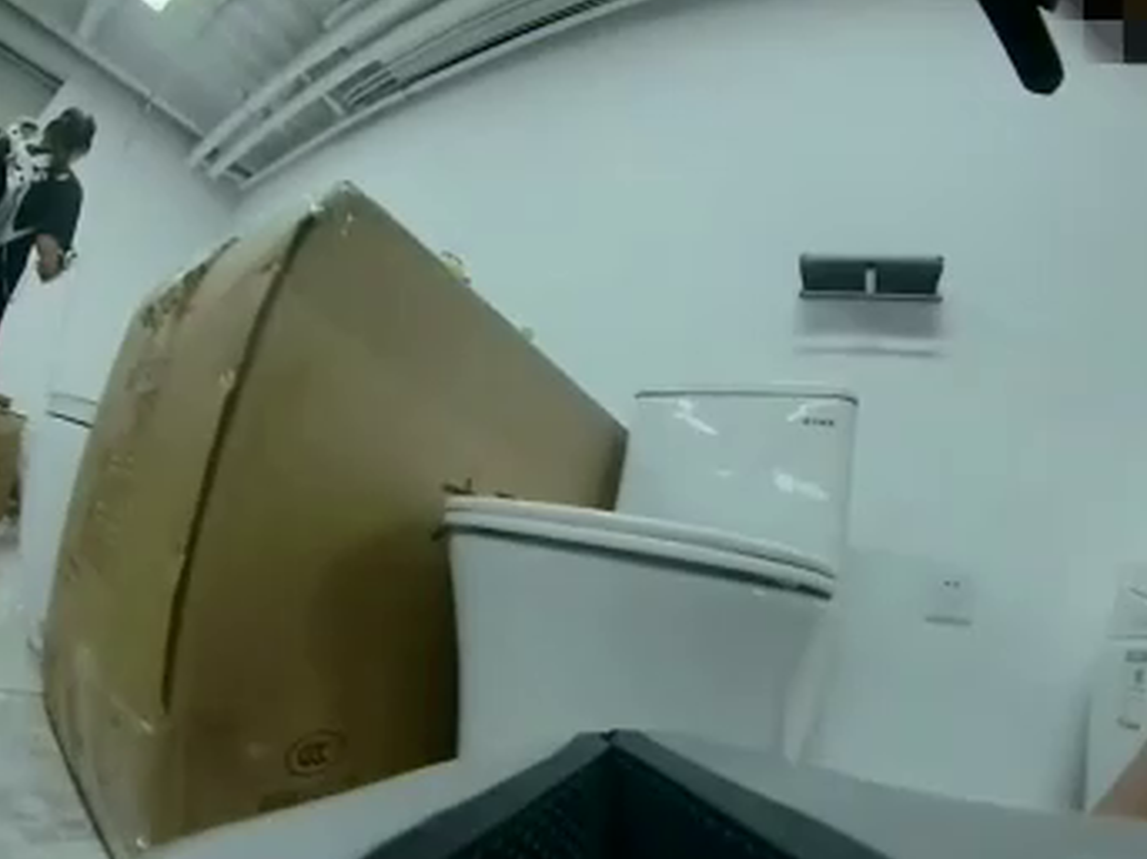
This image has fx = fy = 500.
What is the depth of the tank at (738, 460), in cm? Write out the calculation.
Actual span ≈ 34.7 cm
Endpoints: (630, 442), (851, 480)
Span in pixels = √((851 − 630)² + (480 − 442)²) = 224 px
Distance = focal length × actual span / span in pixels = 500 × 34.7 / 224 = 77.5 cm
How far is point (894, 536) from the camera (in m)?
0.844
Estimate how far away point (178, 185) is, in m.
2.574
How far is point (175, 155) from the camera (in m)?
2.511
